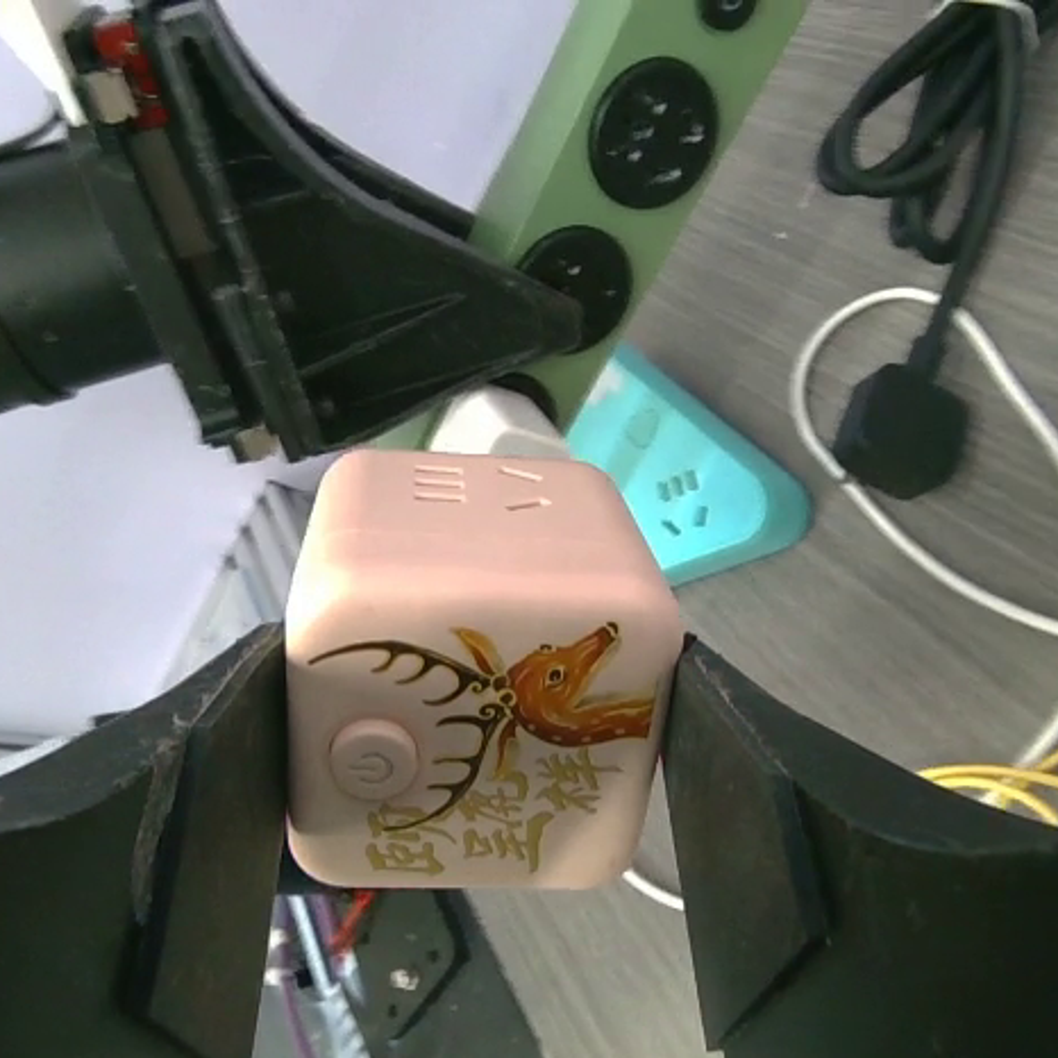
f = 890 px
A grasp on the black plug located at <902, 425> requires a jaw opening of about 1.5 in.
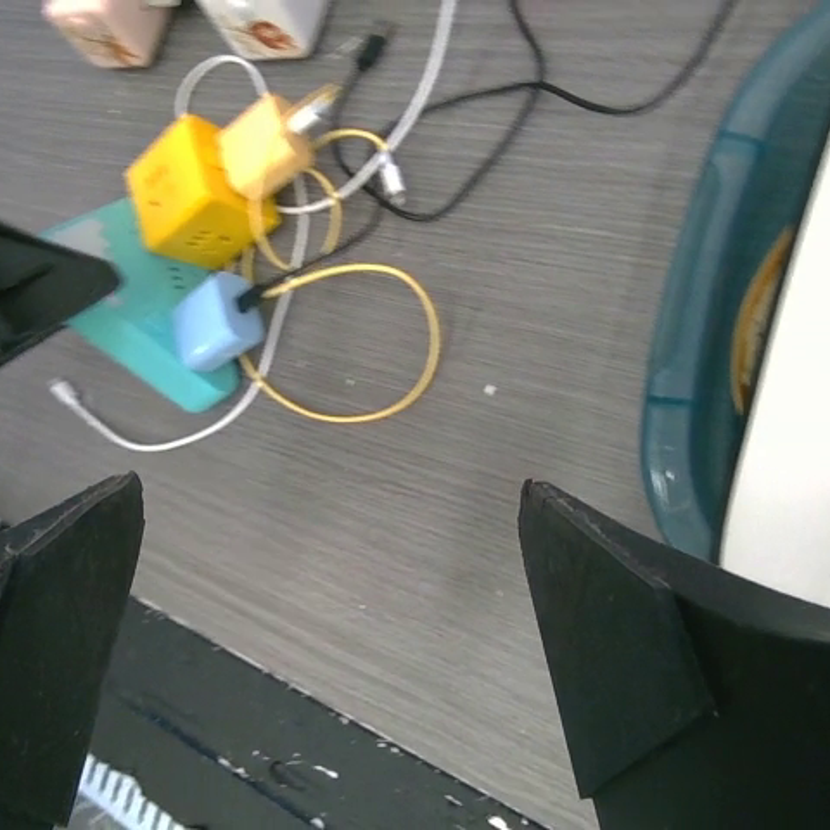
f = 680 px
A grasp on the pale yellow plug located at <263, 154> requires a jaw opening of about 1.7 in.
